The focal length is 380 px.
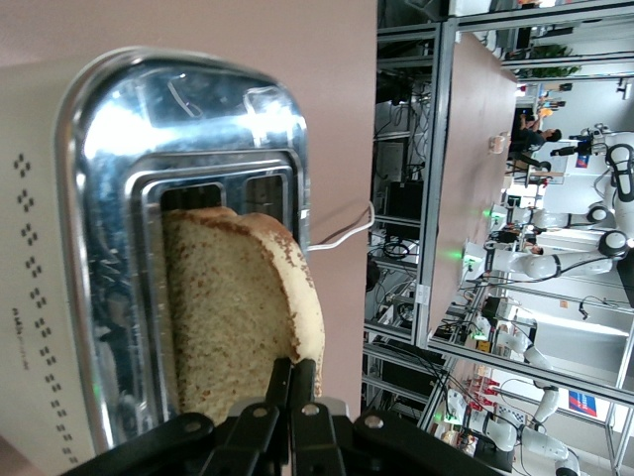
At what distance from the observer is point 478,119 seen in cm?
179.8

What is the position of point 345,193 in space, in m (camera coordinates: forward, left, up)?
(0.703, -0.047, 0.084)

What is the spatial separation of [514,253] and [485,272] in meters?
0.181

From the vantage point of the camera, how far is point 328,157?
0.630 metres

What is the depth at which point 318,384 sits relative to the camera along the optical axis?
159mm

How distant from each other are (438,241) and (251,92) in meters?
1.373

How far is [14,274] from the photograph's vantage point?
0.532 ft

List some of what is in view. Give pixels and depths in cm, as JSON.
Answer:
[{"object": "bread", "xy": [238, 317], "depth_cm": 16.4}]

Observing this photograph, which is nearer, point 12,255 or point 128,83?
point 128,83

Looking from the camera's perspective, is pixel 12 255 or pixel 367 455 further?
pixel 12 255

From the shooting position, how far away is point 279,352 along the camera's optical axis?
158 mm

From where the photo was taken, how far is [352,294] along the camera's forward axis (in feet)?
2.619

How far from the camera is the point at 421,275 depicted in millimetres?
1498

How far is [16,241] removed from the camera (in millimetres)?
155

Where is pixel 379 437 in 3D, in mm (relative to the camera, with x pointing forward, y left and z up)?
(101, -16, -53)

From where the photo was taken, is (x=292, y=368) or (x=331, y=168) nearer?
(x=292, y=368)

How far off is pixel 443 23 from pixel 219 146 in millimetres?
1300

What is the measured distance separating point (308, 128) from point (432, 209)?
0.945 m
